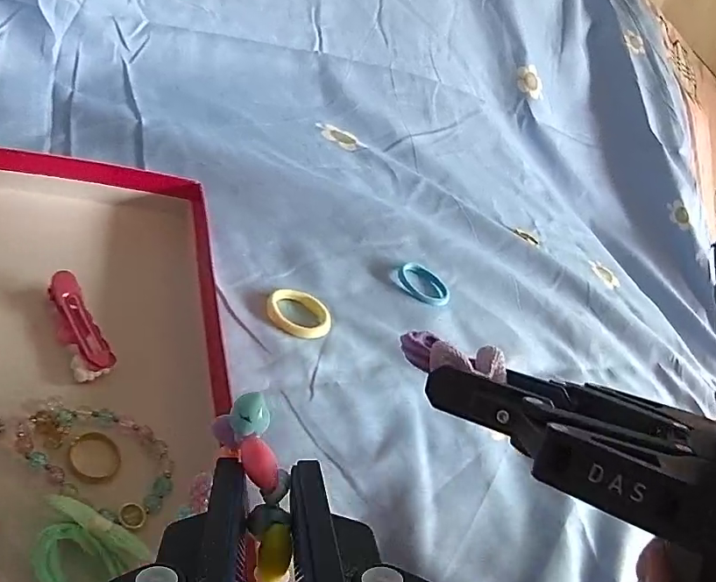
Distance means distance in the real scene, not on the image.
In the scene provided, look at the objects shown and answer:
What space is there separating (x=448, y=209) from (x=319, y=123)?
0.492ft

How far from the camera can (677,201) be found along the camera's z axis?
732 mm

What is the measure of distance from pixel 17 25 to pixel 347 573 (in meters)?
0.489

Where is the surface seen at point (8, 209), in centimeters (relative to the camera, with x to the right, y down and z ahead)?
(-20.1, -5.2, 26.6)

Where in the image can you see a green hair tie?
(87, 541)

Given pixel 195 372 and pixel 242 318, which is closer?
pixel 195 372

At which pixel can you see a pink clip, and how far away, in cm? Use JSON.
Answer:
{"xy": [78, 324], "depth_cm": 23.2}

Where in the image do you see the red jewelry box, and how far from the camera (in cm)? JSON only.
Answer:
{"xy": [203, 254], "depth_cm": 28.6}

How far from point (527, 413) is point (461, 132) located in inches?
19.23

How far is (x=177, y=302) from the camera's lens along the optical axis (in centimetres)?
28.1

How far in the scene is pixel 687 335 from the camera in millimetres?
655

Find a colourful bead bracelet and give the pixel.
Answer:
(256, 456)

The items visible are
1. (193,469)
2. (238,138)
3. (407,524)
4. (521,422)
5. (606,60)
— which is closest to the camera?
(521,422)

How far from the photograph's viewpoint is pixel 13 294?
23.3 cm

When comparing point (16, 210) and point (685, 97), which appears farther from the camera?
point (685, 97)

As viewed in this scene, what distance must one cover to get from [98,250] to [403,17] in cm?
47.4

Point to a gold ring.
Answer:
(95, 460)

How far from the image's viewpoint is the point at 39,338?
0.224 m

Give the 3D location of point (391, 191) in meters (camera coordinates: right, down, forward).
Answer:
(0.031, -0.087, 0.472)

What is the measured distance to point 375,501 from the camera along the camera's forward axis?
0.809ft

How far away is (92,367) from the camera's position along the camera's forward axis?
221 mm

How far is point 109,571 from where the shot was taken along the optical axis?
16.1 cm
